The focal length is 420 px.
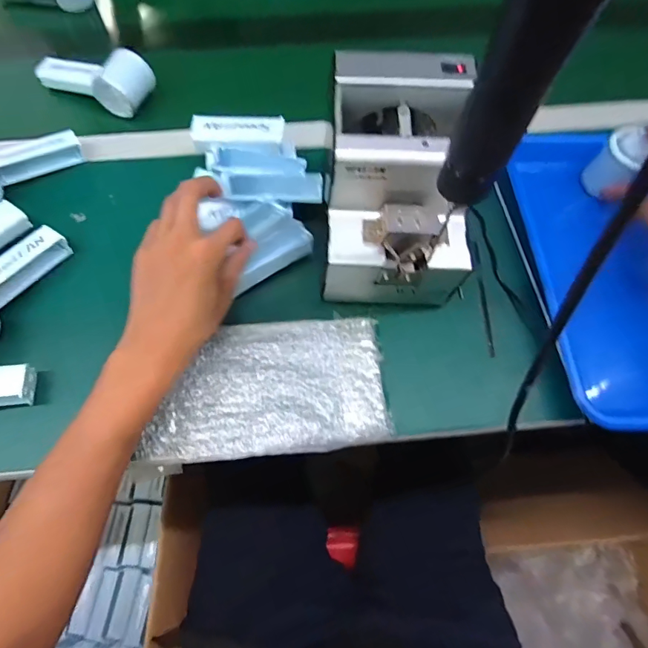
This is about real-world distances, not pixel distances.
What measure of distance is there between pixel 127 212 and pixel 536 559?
0.963 meters

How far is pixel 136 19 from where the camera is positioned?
3.082 ft

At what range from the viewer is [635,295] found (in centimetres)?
45.5

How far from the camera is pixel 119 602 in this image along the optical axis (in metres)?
0.757

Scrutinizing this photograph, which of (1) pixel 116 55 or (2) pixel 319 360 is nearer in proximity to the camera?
(2) pixel 319 360

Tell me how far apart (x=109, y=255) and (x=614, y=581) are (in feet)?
3.466

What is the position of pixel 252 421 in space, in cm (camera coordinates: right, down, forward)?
(-6.5, 8.5, 37.6)

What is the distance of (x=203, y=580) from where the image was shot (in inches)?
20.15

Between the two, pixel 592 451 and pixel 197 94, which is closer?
pixel 197 94

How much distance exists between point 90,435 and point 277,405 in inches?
5.97

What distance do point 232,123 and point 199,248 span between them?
207 mm

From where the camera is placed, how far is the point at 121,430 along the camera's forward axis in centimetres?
30.9

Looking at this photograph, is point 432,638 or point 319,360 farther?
point 432,638

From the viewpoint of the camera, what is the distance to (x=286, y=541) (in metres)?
0.527

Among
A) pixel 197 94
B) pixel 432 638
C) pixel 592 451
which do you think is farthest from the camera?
pixel 592 451

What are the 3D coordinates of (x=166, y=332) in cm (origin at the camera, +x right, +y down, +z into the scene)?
(-12.3, 0.6, 32.0)

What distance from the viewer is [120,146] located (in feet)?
1.636

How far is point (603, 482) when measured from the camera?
0.803 m

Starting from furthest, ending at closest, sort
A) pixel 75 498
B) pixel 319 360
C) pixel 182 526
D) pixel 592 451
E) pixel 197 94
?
pixel 592 451
pixel 197 94
pixel 182 526
pixel 319 360
pixel 75 498

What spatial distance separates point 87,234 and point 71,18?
440 mm

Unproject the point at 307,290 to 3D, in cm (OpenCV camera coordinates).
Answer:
(-1.8, -3.5, 42.8)

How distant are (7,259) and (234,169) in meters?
0.245

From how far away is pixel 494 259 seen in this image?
46.4 centimetres
